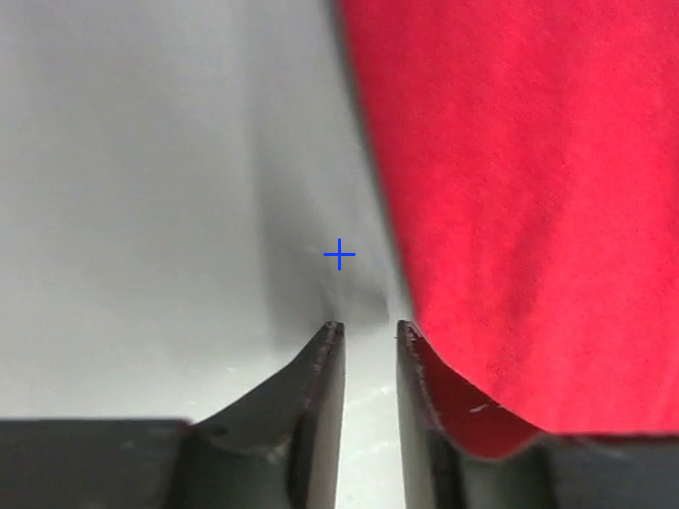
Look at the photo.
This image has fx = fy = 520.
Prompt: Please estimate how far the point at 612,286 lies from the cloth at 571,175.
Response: ~5 cm

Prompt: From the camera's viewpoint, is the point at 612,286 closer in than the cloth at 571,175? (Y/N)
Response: N

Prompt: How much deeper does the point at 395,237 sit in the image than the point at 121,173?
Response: Roughly 3 cm farther from the camera.

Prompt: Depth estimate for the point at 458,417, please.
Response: It's 8 cm away.

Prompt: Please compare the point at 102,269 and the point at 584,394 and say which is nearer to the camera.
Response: Going with the point at 102,269.

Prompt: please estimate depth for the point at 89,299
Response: Depth: 12 cm.

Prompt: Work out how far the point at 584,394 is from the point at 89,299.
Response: Roughly 18 cm in a straight line.

